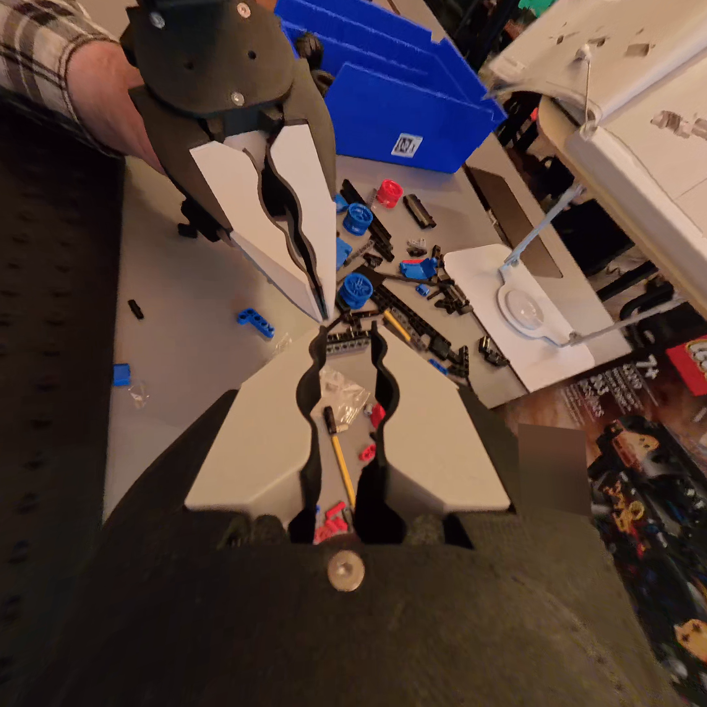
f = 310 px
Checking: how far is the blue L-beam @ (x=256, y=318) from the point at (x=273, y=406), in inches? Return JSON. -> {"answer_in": 7.6}
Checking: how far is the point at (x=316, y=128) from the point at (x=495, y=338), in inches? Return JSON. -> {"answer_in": 12.0}
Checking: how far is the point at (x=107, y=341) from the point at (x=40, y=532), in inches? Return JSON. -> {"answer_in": 4.4}
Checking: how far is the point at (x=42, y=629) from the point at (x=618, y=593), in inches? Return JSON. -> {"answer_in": 8.6}
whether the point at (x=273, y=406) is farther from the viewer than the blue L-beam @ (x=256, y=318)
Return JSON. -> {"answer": false}
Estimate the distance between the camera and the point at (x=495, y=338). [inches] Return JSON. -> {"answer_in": 14.8}
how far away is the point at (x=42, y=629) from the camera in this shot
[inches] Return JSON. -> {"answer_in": 5.3}
